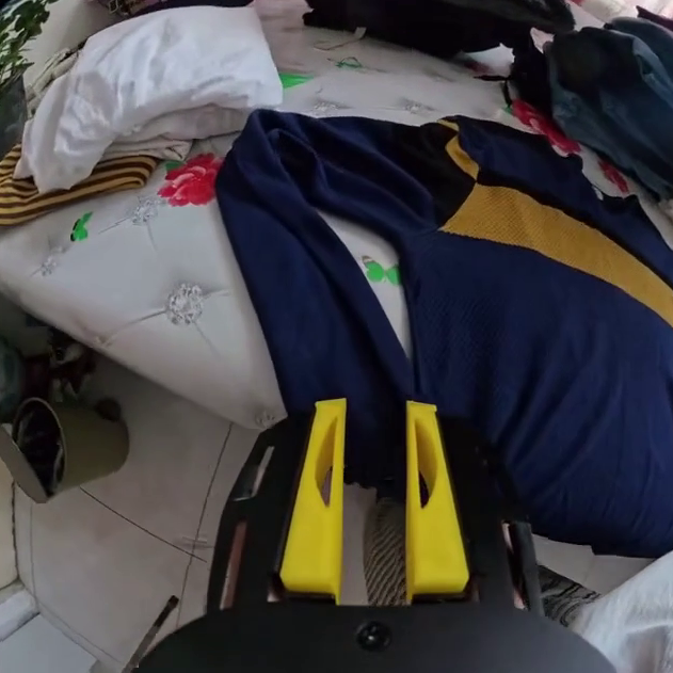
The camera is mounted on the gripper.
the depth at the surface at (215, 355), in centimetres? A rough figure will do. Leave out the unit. 21
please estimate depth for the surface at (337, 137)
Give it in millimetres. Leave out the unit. 258
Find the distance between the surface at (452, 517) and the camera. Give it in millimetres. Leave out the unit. 62
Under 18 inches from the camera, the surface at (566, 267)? yes
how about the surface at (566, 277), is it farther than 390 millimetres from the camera no
